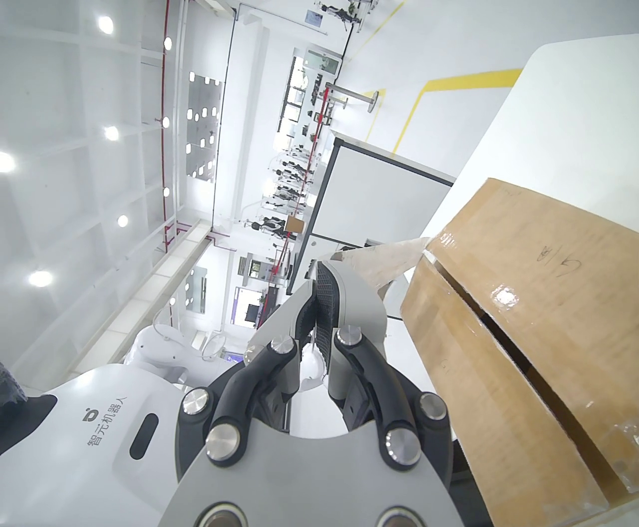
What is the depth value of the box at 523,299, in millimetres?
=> about 216 millimetres
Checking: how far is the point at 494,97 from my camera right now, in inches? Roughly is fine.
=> about 54 inches
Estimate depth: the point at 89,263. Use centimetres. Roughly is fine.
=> about 403 centimetres
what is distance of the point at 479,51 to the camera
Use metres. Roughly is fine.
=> about 1.58 metres
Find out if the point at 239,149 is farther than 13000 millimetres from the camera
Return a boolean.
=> false
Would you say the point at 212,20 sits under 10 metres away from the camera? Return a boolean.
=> true
